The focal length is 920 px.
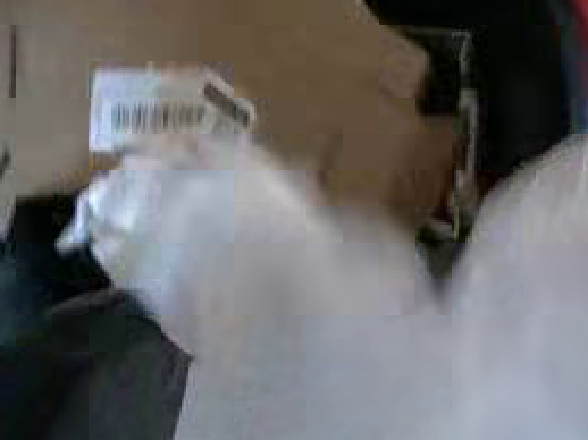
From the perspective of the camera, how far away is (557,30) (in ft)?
1.159

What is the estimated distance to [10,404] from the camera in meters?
0.074

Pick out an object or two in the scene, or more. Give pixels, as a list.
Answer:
- crumpled white plastic wrap (409, 418)

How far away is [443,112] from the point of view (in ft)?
1.421

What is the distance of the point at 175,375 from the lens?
10.3 cm

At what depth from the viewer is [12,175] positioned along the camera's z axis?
423 mm

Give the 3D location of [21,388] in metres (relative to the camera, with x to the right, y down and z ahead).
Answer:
(-0.021, 0.013, 0.076)

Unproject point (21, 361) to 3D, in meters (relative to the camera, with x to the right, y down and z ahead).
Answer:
(-0.022, 0.012, 0.080)

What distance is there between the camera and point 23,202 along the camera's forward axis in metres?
0.449

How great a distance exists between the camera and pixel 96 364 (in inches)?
3.29

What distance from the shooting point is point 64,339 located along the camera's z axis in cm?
8.6
